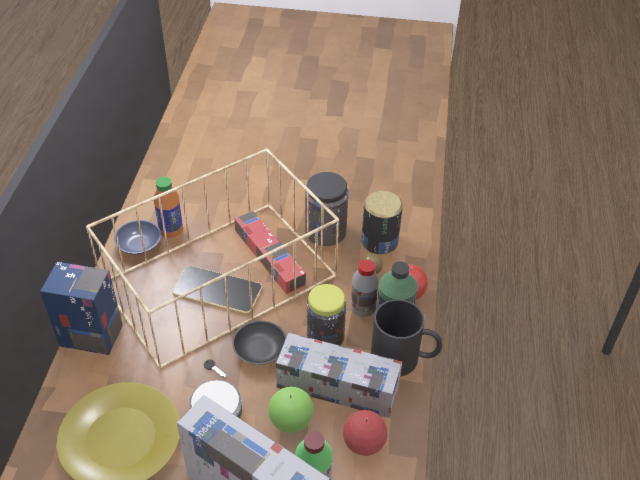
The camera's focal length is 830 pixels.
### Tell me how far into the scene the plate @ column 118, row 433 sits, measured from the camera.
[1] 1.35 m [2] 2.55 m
[1]

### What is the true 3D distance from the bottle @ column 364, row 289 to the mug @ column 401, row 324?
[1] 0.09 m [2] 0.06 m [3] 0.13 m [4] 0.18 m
[1]

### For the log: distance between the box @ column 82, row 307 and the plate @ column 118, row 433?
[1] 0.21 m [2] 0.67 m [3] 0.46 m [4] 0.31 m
[1]

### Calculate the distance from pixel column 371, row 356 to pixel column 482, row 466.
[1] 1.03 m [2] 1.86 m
[1]

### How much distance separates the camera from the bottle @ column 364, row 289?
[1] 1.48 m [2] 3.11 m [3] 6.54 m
[1]

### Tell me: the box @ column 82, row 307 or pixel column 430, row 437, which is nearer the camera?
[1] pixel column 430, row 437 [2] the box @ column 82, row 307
[2]

